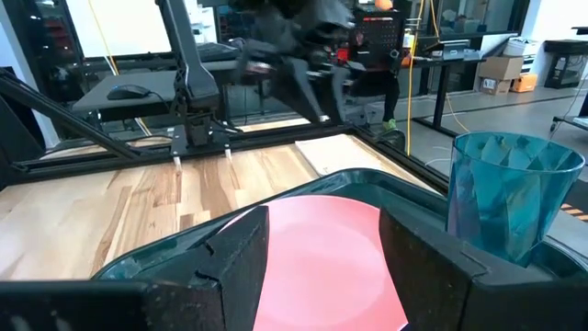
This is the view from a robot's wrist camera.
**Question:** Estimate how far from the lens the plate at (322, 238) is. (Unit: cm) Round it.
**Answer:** roughly 38cm

